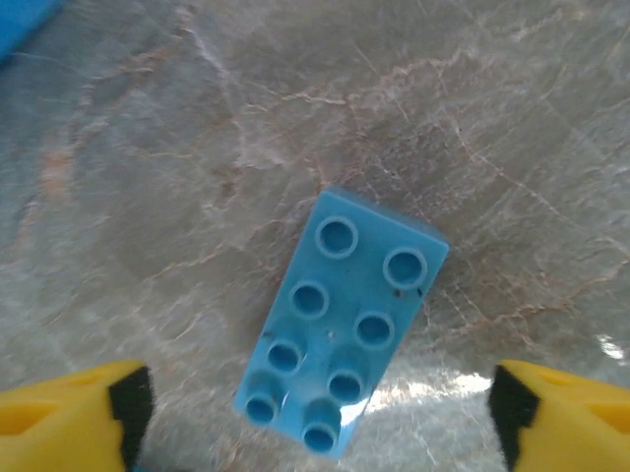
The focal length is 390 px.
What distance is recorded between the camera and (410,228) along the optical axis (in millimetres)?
84

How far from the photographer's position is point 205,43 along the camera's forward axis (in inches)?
4.10

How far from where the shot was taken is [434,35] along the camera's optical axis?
0.309ft

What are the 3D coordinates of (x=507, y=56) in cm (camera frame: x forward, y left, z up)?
(9.2, -4.6, 4.3)

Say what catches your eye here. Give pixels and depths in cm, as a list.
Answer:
- light-blue brick [340, 319]: 9.0 cm
- bench [492, 118]: 9.5 cm

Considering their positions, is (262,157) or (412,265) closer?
(412,265)

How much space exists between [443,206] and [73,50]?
115 mm

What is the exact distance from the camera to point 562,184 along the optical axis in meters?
0.095

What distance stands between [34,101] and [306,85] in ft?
0.277

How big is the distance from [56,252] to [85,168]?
3.1cm

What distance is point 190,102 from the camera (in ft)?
0.354

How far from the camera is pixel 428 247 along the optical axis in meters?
0.084

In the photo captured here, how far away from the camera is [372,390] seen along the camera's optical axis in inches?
3.65

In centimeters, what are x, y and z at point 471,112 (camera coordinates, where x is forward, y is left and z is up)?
(9.6, -3.8, 3.0)

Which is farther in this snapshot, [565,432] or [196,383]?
[196,383]

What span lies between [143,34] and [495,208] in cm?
10.7

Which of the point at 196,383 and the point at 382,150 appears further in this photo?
the point at 196,383

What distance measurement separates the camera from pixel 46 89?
11.5 cm
